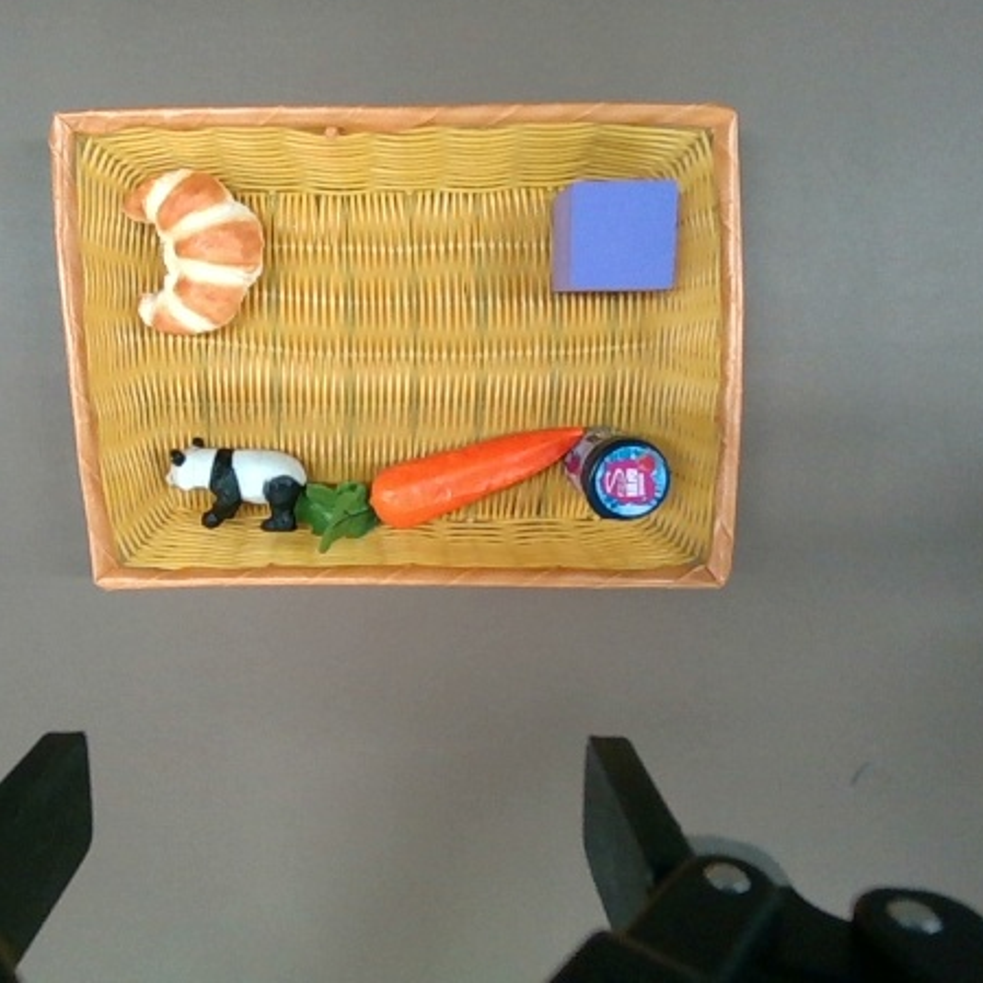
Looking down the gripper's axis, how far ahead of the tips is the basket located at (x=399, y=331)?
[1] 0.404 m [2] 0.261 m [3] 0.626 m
[1] 0.404 m
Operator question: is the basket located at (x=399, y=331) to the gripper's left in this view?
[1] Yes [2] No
[2] No
